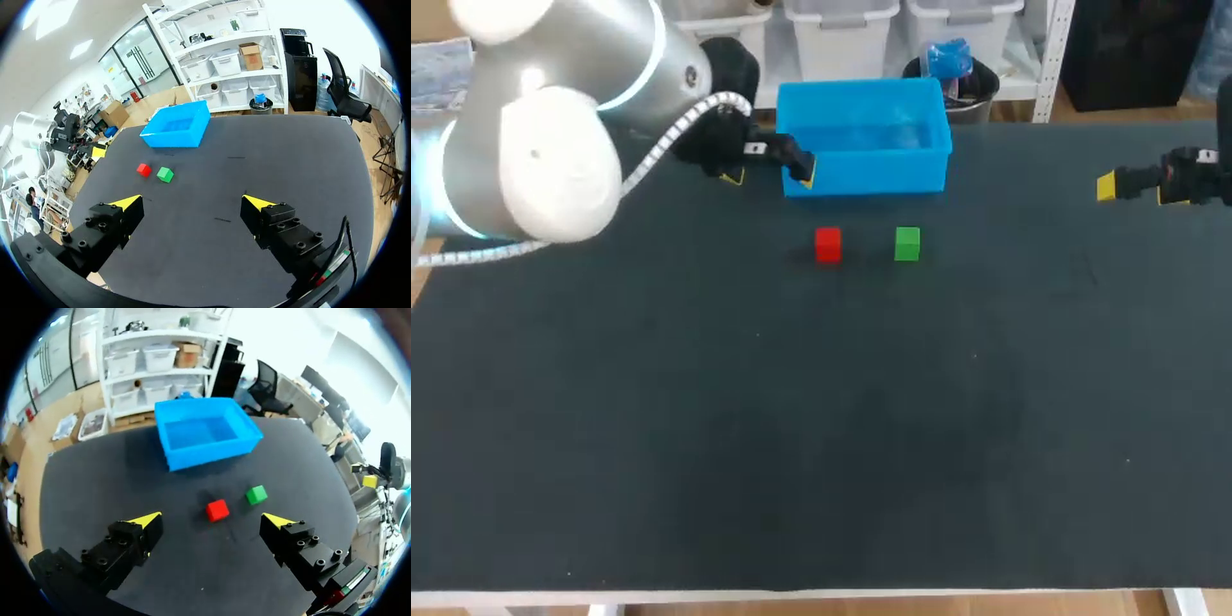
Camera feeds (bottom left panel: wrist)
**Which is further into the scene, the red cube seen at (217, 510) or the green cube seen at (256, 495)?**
green cube

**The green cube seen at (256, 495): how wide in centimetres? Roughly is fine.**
4

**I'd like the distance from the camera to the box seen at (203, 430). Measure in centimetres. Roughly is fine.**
37

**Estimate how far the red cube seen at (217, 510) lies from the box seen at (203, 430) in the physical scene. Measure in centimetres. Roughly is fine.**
23

